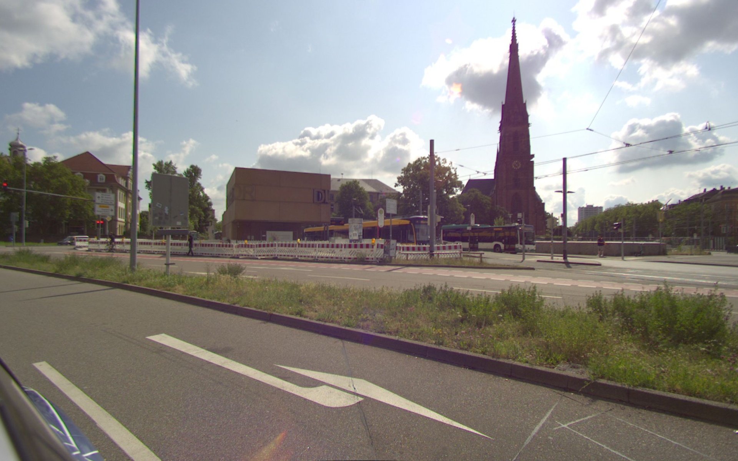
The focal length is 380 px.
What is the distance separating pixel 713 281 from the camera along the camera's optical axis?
44.7ft

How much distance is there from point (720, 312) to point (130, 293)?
11.4m

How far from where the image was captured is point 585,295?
1012 centimetres

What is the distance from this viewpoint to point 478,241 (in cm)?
4190

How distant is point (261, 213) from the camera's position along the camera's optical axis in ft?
116

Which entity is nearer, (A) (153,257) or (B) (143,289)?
(B) (143,289)

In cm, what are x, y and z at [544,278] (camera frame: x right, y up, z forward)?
(668, -177, 1417)

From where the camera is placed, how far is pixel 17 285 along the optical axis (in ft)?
38.3

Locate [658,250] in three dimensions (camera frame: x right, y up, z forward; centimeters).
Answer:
(3033, -214, 3939)

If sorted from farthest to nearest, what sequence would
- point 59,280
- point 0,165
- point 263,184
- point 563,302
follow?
point 0,165, point 263,184, point 59,280, point 563,302

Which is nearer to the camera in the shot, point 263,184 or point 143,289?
point 143,289

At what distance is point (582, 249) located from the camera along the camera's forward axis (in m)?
39.9

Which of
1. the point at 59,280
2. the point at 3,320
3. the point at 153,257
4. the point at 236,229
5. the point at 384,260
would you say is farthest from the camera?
the point at 236,229

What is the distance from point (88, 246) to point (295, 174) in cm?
2809

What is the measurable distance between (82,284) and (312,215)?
25.9 metres

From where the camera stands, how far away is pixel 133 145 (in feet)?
43.9

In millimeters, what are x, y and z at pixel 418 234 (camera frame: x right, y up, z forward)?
(4658, -425, 32354)

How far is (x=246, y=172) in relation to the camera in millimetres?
35007

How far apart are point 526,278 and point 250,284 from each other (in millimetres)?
9761

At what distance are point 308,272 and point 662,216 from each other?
4055cm

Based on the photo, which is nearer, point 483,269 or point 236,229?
point 483,269

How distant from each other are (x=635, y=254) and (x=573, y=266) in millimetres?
19721

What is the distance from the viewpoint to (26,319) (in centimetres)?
677
